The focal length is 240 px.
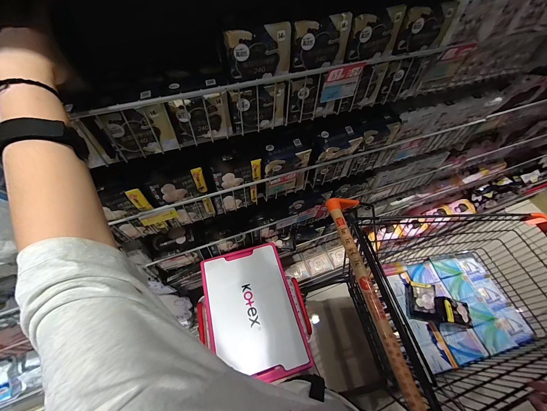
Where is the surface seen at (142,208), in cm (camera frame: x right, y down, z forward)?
(-29.4, 0.6, 53.2)

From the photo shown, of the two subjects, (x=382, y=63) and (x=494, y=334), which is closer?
(x=382, y=63)

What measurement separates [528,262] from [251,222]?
1060 millimetres

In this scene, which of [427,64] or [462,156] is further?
[462,156]

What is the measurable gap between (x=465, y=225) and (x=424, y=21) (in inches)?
28.22

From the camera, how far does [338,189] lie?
2.803ft

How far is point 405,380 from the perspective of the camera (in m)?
0.395

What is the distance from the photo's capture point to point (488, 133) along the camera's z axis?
106.4 centimetres

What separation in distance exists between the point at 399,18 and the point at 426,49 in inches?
4.34

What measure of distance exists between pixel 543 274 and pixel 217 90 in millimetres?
1253

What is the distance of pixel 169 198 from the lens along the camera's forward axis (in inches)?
21.56

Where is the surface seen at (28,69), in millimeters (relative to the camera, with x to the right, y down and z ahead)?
(-254, -141, 245)

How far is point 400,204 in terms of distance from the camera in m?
1.147

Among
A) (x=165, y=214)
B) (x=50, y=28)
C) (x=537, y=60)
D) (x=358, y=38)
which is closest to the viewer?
(x=50, y=28)

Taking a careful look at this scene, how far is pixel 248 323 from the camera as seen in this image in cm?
74.0

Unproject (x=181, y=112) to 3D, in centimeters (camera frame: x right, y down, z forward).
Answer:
(-15.8, -15.9, 40.8)

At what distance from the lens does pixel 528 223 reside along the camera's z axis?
0.855 m

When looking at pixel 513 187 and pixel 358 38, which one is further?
pixel 513 187

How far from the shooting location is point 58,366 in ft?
0.514

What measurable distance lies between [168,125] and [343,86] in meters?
0.341

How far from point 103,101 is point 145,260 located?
19.65 inches

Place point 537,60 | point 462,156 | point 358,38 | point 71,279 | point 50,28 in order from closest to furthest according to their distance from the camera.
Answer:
point 71,279
point 50,28
point 358,38
point 537,60
point 462,156

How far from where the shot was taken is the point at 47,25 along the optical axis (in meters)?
0.335
